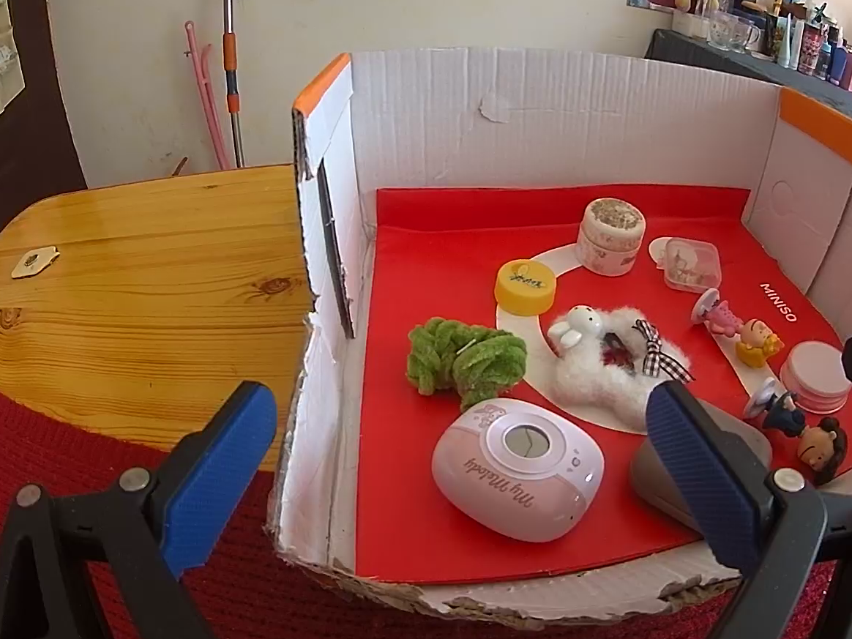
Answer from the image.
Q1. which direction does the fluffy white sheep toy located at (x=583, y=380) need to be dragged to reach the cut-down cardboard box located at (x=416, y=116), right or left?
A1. left

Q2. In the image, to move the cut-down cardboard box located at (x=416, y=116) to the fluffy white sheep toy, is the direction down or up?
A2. down

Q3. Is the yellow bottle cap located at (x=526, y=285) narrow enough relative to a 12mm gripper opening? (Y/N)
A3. N

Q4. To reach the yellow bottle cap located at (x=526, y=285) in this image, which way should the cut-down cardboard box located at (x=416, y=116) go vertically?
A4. down

